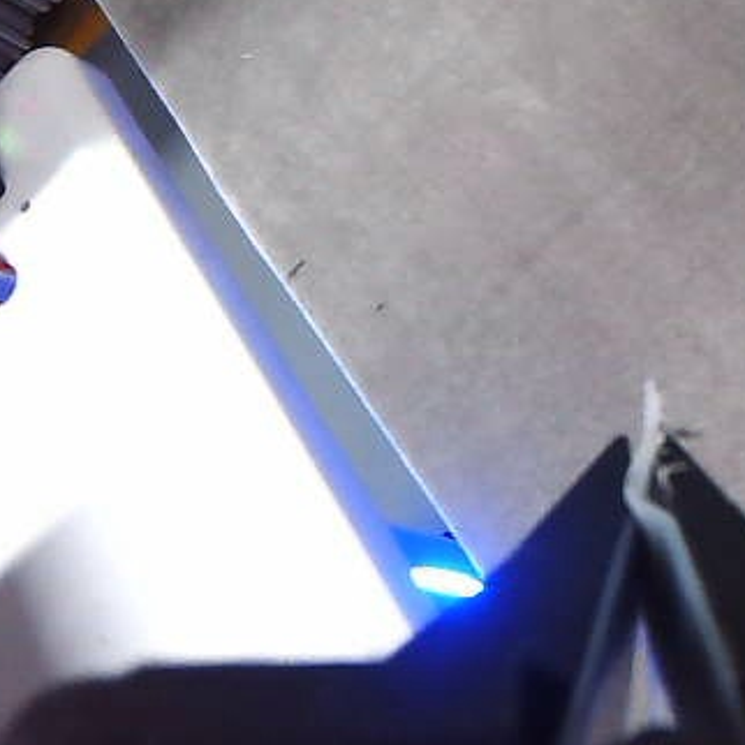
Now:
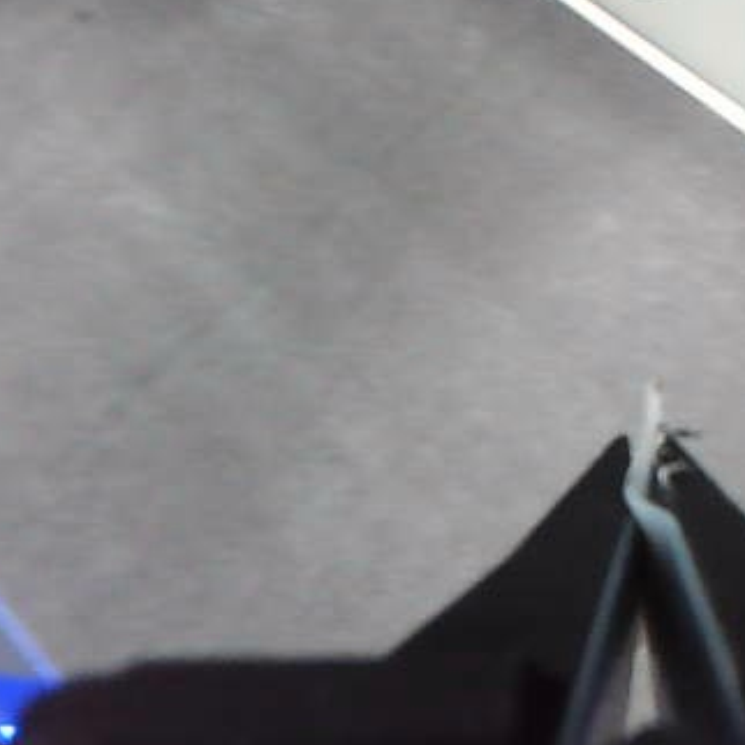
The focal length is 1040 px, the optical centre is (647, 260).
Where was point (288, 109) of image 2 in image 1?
[654, 7]
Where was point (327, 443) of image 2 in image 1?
[687, 332]
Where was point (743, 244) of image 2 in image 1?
out of view
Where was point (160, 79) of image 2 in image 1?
out of view
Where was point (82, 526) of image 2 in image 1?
[470, 390]
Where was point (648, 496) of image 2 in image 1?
on the gripper
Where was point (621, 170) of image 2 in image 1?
out of view
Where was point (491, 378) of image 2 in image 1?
out of view
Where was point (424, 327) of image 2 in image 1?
out of view
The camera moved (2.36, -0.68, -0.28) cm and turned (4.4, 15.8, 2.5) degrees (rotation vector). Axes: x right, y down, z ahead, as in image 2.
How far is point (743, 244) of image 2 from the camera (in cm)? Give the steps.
Same point in image 1: out of view, so can't triangulate
Estimated depth: about 34.5 cm
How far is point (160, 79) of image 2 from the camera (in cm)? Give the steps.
Same point in image 1: out of view, so can't triangulate
Estimated depth: about 39.0 cm
